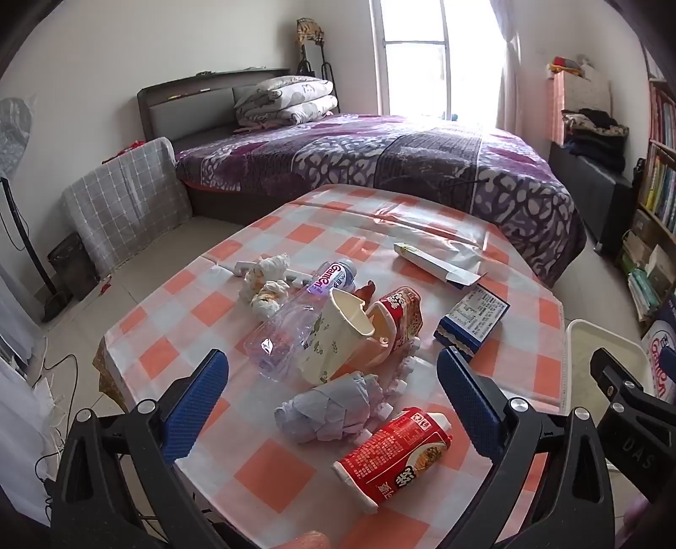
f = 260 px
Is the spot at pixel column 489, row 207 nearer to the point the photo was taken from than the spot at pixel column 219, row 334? No
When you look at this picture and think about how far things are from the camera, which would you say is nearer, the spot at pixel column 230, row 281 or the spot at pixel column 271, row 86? The spot at pixel column 230, row 281
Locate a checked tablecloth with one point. column 271, row 469
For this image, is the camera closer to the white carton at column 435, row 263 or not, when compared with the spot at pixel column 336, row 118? Yes
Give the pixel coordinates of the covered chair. column 122, row 202
